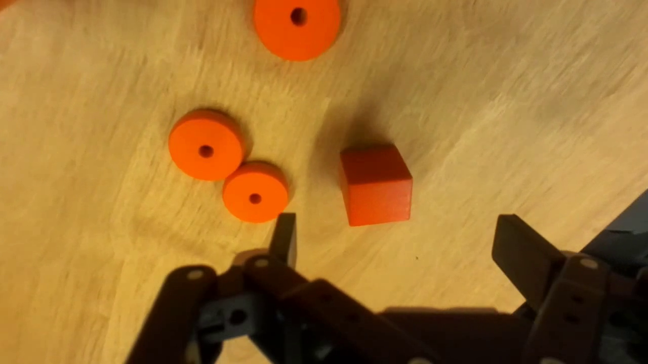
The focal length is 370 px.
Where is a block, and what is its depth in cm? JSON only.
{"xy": [380, 202], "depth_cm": 18.3}
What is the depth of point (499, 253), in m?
0.16
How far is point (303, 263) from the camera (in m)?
0.25
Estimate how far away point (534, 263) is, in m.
0.13
